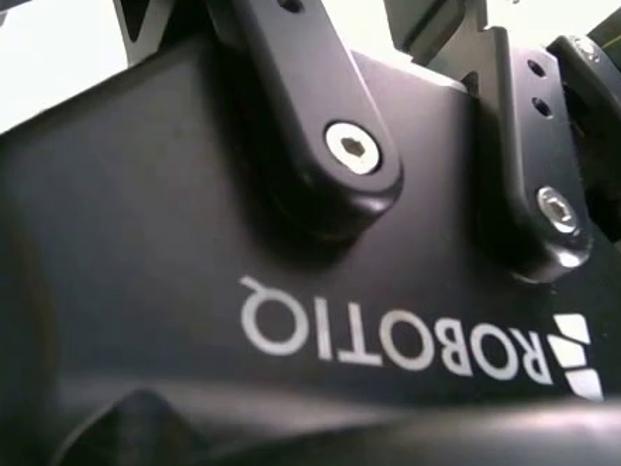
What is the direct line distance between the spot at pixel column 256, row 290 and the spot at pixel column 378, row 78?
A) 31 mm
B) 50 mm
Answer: B
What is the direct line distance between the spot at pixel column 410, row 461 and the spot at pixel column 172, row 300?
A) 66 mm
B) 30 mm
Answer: B
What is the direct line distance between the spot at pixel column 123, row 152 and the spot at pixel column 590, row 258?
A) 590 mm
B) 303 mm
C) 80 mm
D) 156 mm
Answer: C
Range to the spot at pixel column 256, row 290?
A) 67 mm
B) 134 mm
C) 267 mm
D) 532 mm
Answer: A
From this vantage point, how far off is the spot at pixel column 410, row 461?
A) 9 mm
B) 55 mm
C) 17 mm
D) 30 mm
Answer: B
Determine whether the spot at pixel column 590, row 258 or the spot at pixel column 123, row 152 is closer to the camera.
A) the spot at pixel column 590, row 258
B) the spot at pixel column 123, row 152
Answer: B
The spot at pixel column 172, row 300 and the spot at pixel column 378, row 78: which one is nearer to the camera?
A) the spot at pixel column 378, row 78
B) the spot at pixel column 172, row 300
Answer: B
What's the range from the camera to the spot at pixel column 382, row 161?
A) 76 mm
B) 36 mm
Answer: A
